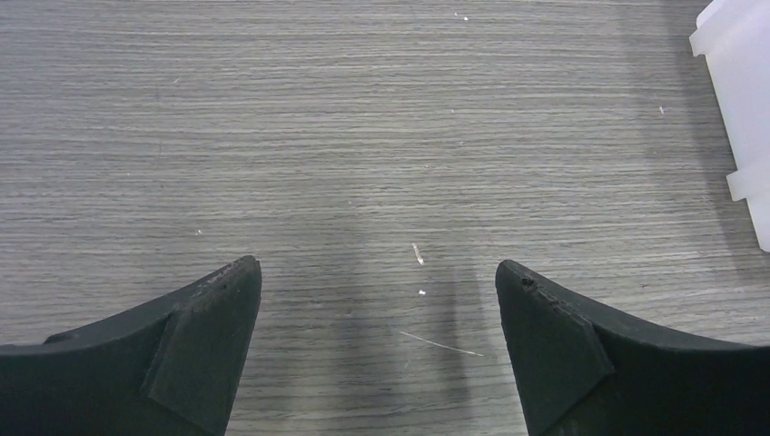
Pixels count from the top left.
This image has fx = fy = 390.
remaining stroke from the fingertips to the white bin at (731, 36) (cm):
12.2
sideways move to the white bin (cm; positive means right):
18.3
